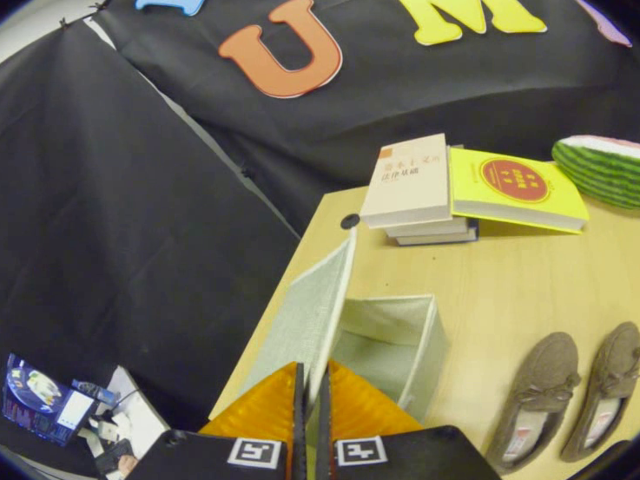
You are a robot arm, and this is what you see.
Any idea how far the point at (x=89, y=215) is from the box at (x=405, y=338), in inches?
36.7 in
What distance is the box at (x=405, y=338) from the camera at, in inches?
15.3 in
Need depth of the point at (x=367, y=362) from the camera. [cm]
42.5 cm
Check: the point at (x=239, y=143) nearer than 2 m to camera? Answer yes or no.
yes
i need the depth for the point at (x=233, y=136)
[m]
0.886 m
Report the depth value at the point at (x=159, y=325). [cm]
84.1 cm
